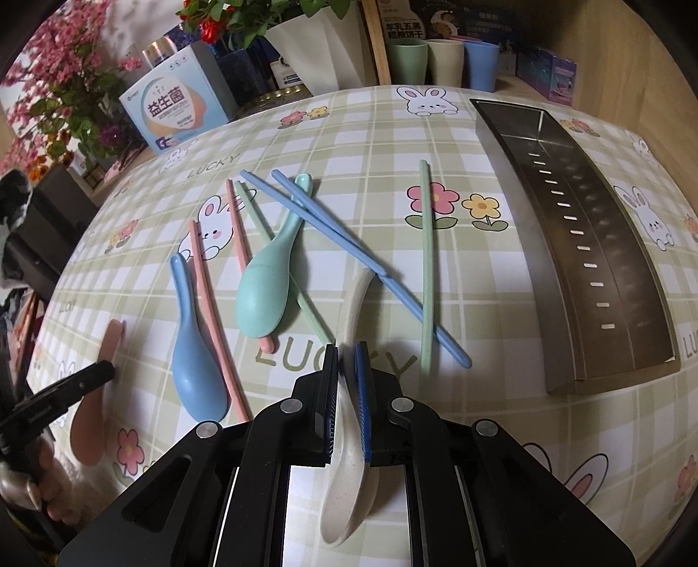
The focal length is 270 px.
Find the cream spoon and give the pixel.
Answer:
[349, 458]

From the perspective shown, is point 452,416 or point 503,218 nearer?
point 452,416

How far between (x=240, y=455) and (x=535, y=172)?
292mm

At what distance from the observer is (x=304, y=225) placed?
20.4 cm

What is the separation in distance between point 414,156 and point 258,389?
232 mm

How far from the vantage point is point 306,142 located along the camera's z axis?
28.2 centimetres

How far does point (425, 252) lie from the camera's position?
167mm

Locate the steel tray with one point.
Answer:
(611, 279)

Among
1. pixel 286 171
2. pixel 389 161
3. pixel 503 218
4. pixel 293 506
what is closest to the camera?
pixel 293 506

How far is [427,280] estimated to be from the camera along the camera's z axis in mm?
157

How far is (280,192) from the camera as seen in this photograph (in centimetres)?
22.5

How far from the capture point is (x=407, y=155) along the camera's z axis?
9.01 inches

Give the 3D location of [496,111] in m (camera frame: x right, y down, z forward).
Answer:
(0.162, -0.190, 0.206)

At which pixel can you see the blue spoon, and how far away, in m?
(192, 349), 0.146 m

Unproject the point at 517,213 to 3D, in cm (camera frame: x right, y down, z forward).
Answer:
(12.1, -5.3, 15.4)

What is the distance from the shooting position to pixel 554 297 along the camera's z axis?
0.336ft

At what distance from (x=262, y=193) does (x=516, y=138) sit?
284 mm

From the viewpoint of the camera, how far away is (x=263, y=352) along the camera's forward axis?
155 mm

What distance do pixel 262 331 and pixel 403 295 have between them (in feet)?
0.274

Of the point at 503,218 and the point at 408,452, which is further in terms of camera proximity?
the point at 503,218
